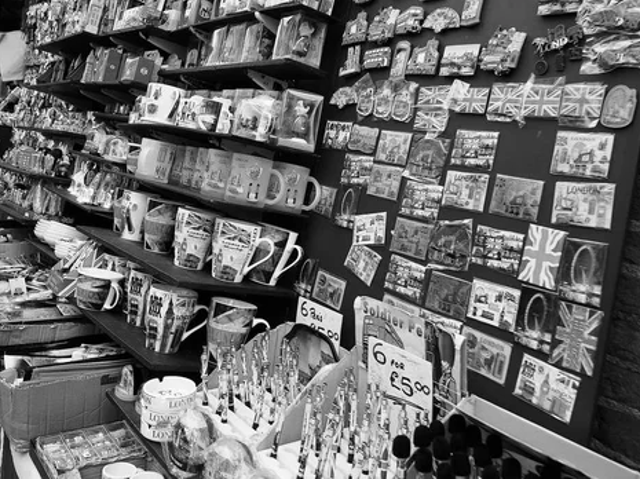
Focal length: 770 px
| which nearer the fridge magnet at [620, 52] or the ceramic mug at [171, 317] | fridge magnet |
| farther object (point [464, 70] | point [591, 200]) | point [464, 70] |
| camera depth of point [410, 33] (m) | 1.3 |
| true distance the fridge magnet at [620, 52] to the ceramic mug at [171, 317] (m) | 0.9 |
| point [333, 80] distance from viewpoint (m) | 1.4 |
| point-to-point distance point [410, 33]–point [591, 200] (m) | 0.4 |
